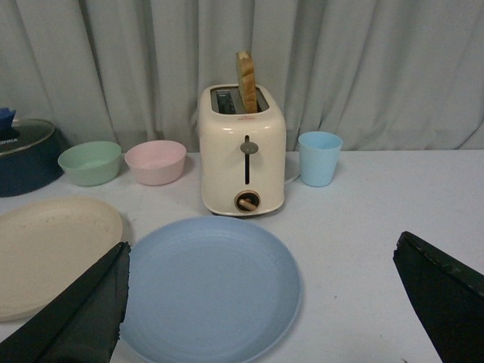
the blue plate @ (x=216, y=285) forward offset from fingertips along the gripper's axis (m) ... 0.20
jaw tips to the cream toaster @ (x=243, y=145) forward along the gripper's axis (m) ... 0.32
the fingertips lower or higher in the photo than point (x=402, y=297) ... higher
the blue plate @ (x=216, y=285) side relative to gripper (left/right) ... left
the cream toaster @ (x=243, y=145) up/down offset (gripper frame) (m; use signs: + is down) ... 0.12
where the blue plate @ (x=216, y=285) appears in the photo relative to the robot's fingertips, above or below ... below
